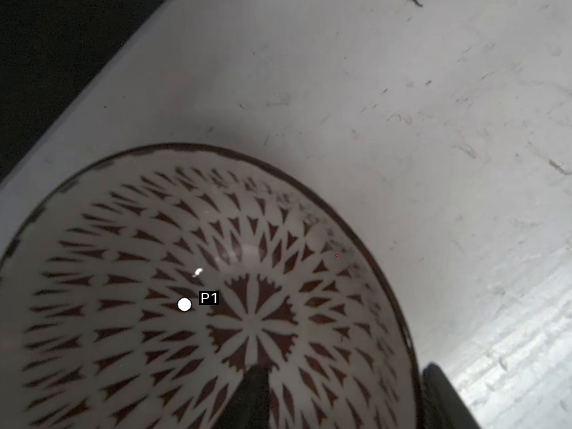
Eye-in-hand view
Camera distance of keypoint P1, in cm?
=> 13.3
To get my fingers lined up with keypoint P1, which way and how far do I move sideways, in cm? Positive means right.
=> -5.4
